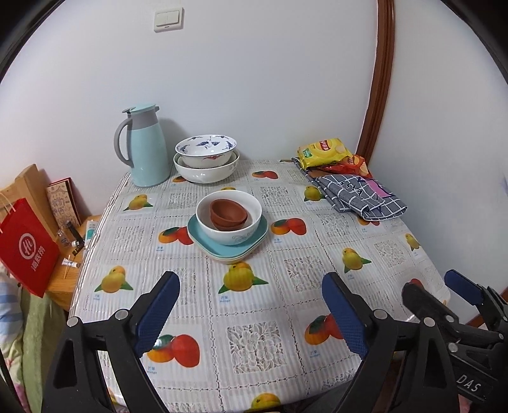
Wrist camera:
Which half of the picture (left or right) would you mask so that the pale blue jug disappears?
Left

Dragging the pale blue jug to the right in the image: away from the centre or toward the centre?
Toward the centre

